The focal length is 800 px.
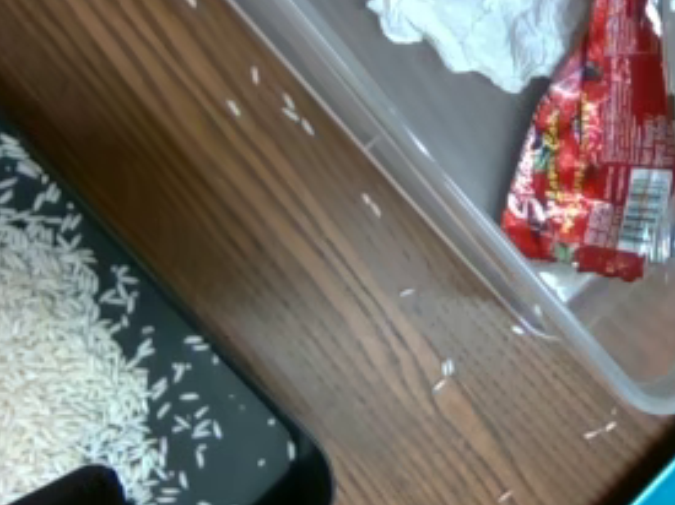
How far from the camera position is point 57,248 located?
0.978 feet

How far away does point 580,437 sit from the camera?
1.110 ft

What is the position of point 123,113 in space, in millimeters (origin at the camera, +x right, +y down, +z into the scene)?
(-72, -49, 299)

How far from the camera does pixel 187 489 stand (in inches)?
12.35

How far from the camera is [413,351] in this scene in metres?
0.324

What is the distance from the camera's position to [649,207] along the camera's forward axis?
0.945ft

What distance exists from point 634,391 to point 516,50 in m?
0.143

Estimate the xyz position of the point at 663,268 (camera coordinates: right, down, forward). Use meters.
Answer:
(0.125, 0.006, 0.290)

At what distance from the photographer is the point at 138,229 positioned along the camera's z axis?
0.305 metres

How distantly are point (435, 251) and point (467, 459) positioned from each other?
3.51 inches

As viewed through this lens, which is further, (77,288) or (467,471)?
(467,471)

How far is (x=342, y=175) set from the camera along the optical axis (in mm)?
313

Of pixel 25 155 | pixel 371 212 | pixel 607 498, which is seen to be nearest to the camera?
pixel 25 155

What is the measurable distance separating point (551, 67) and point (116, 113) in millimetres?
159

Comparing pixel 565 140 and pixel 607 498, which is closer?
pixel 565 140

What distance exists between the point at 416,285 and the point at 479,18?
107mm

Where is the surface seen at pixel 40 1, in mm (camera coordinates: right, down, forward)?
(-97, -85, 292)

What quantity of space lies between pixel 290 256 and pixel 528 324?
0.335 ft

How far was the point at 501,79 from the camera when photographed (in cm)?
30.3

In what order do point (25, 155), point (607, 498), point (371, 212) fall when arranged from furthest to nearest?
point (607, 498)
point (371, 212)
point (25, 155)

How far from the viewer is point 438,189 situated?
223mm

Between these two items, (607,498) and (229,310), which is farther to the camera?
(607,498)

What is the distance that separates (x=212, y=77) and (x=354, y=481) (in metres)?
0.165
